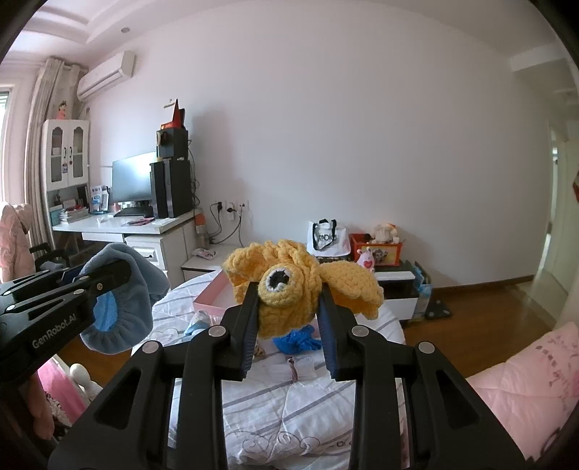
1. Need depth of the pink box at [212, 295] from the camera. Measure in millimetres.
537 millimetres
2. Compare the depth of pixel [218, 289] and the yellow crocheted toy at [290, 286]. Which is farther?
Pixel [218, 289]
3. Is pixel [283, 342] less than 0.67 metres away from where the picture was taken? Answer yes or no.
Yes
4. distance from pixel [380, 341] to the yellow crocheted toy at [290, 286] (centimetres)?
4.9 centimetres
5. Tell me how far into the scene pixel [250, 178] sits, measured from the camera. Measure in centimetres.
161.0 centimetres
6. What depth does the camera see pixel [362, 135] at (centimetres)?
143.4 centimetres
